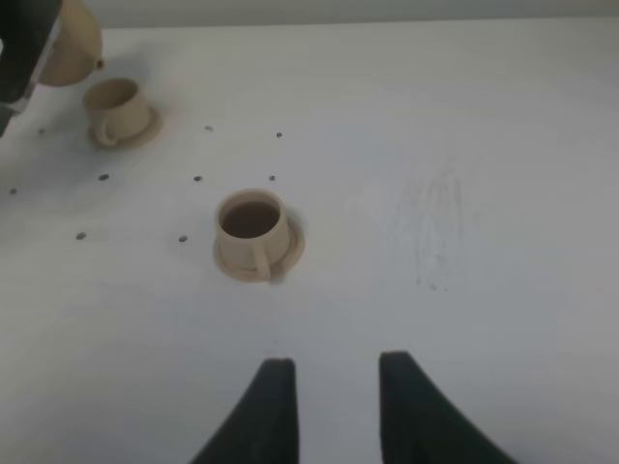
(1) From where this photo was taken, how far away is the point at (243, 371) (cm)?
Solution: 39.4 cm
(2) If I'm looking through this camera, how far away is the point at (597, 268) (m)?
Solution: 0.430 m
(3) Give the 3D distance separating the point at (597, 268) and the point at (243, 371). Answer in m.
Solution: 0.266 m
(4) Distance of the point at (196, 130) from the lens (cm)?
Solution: 58.8 cm
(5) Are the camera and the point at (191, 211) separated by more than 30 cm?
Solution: yes
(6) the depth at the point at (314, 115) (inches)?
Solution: 23.2 in
